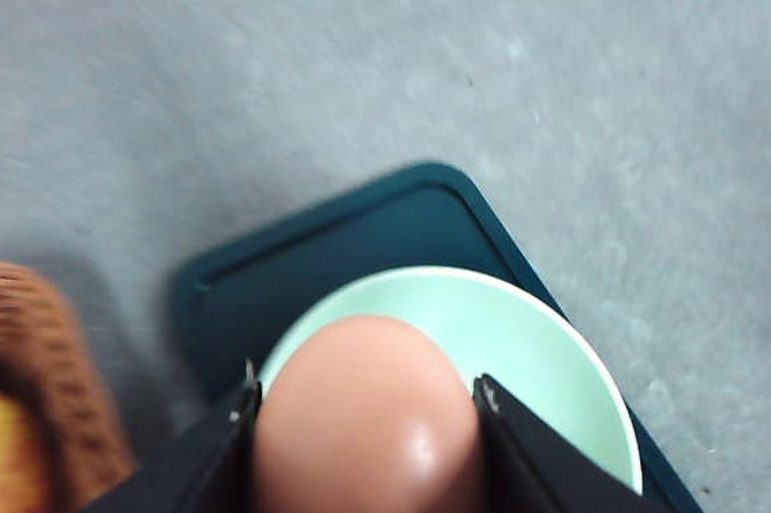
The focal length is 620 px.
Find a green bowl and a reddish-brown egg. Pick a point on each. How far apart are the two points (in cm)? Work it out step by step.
Green bowl: at (493, 328), depth ≈ 25.8 cm
Reddish-brown egg: at (369, 482), depth ≈ 9.7 cm
Difference in the image plane ≈ 5.1 cm
Depth difference = 25.8 - 9.7 = 16.1 cm
Straight-line distance = √(difference in the image plane² + depth difference²) = √(5.1² + 16.1²) = 16.9 cm
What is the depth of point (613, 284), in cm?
32.0
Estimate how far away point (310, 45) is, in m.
0.370
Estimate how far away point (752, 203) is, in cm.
34.9
